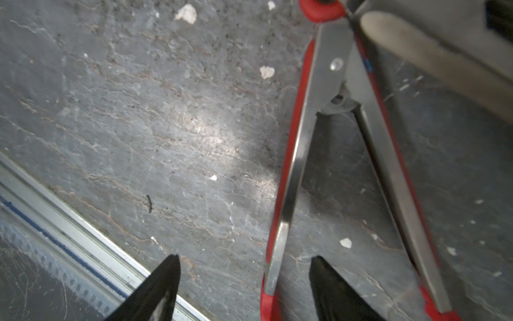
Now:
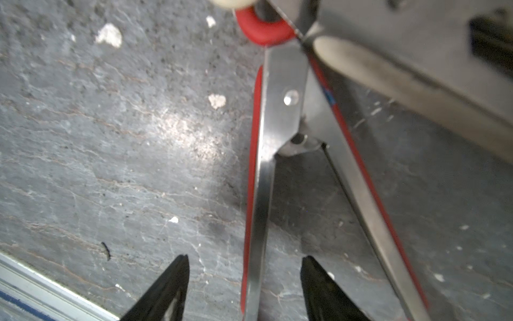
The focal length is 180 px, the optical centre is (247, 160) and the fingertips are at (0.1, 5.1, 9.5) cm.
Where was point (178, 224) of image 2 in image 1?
[216, 182]
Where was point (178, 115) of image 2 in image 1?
[232, 83]
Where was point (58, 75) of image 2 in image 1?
[139, 45]
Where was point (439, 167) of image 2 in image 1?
[458, 141]
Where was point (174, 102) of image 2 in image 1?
[230, 72]
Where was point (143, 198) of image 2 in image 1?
[189, 155]
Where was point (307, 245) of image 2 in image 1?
[330, 209]
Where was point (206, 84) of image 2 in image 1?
[260, 57]
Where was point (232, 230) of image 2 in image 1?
[264, 190]
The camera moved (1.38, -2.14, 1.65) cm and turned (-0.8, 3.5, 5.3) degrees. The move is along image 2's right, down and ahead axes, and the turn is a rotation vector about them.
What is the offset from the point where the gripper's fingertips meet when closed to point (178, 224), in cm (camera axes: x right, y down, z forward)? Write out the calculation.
Same point in image 1: (216, 182)
Lens distortion: small
With the camera's turn undone = (216, 182) rotated by (0.8, -3.5, -5.3) degrees = (207, 183)
Shift in y = 183 - 224 = -41 px
Pixels from centre = 183 - 160 = 23 px
Depth = (focal length · move down - pixels from centre · move ahead) / shift = (180 · (-2.14) - 23 · 1.65) / (-41) = (-385.2 - 37.95) / (-41) = -423.15 / (-41) = 10.3 cm
Right of the camera ≈ -3.9 cm
Down from the camera ≈ 3.4 cm
Offset = (right, down, depth) - fingertips = (-3.9, 3.4, 10.3) - (0.1, 5.1, 9.5) = (-4.0, -1.7, 0.8) cm
Between the fingers? maybe
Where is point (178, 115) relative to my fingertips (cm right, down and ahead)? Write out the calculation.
Same point in image 1: (232, 83)
Lens distortion: small
With the camera's turn undone = (232, 83) rotated by (0.8, -3.5, -5.3) degrees = (213, 82)
Shift in x = 213 - 178 = 35 px
Pixels from centre = 213 - 247 = -34 px
Depth = (focal length · move right - pixels from centre · move ahead) / shift = (180 · 1.38 - (-34) · 1.65) / 35 = (248.4 - (-56.1)) / 35 = 304.5 / 35 = 8.7 cm
Right of the camera ≈ -3.3 cm
Down from the camera ≈ -2.0 cm
Offset = (right, down, depth) - fingertips = (-3.3, -2.0, 8.7) - (0.1, 5.1, 9.5) = (-3.4, -7.1, -0.8) cm
Between the fingers? no
